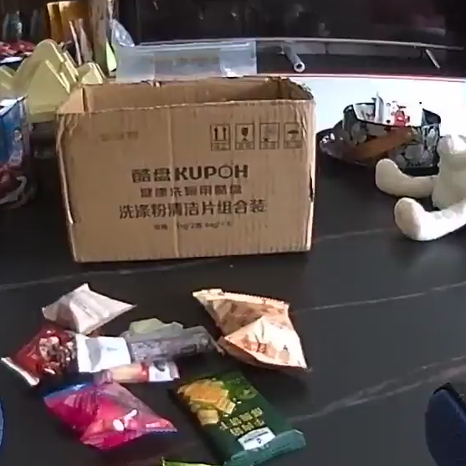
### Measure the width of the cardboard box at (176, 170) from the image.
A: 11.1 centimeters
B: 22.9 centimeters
B

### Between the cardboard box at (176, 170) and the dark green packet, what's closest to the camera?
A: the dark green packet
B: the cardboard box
A

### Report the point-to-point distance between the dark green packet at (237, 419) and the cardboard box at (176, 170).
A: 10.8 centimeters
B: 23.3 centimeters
B

